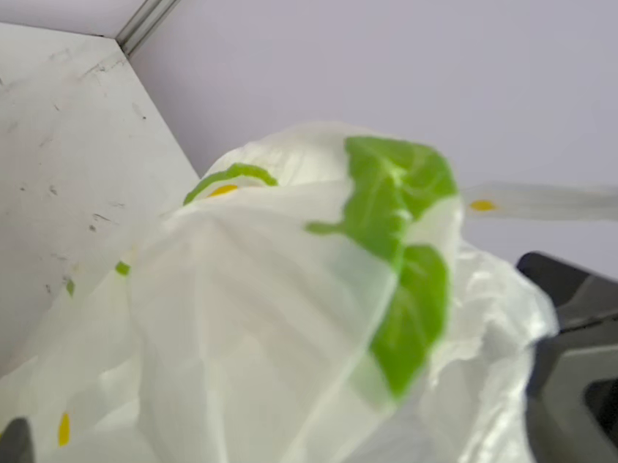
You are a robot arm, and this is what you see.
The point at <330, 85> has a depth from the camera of 70.2 centimeters.
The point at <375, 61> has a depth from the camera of 68.1 centimeters.
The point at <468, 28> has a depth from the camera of 64.9 centimeters.
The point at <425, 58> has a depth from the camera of 66.8 centimeters.
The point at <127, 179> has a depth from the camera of 56.6 centimeters.
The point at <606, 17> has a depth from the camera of 61.8 centimeters.
